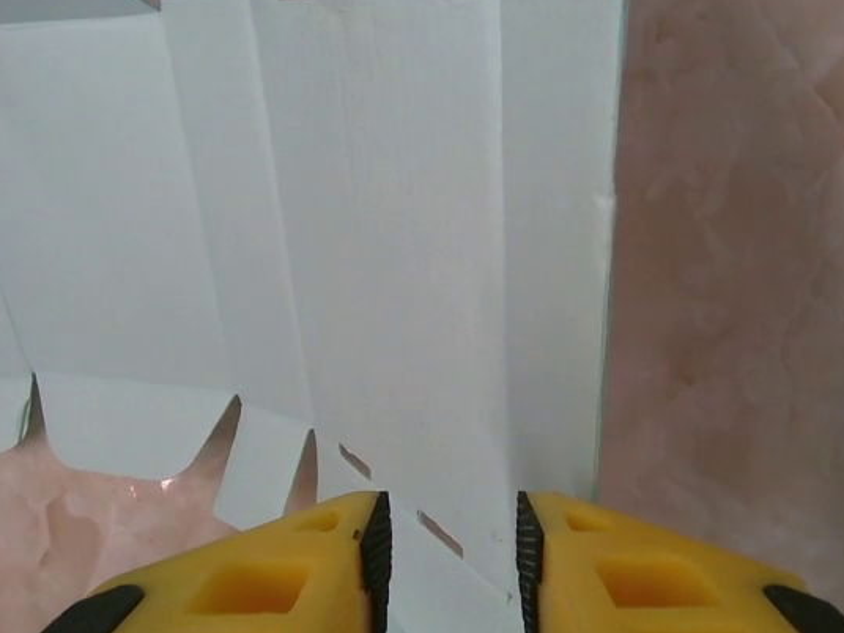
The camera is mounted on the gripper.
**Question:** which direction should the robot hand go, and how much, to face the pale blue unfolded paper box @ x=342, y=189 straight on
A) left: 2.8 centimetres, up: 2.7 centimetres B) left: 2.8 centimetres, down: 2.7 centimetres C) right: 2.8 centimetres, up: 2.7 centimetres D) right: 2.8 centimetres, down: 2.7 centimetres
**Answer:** A

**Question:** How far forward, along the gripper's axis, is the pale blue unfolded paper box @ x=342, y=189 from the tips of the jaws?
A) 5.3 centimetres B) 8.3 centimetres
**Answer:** B

